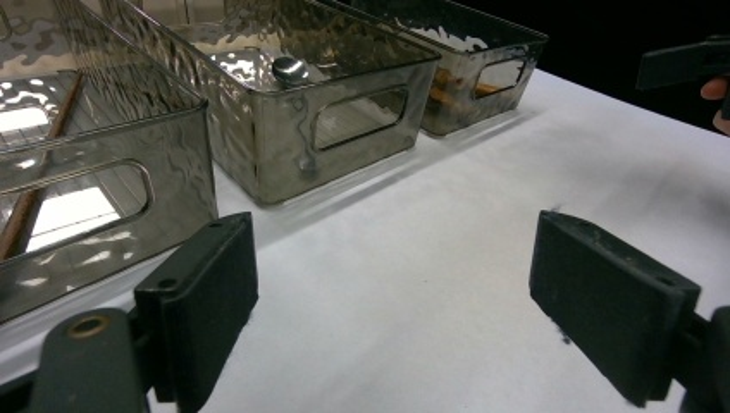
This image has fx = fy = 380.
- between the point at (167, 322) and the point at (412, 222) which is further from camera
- the point at (412, 222)
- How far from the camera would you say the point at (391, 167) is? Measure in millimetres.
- That's 289 millimetres.
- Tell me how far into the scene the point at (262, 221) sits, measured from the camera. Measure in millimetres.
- The camera is 226 millimetres from the point at (262, 221).
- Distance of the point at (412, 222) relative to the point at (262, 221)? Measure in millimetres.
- Looks like 94 millimetres.
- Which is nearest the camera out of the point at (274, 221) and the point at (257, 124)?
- The point at (257, 124) is nearer the lens.
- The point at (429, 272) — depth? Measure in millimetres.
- The camera is 213 millimetres from the point at (429, 272).
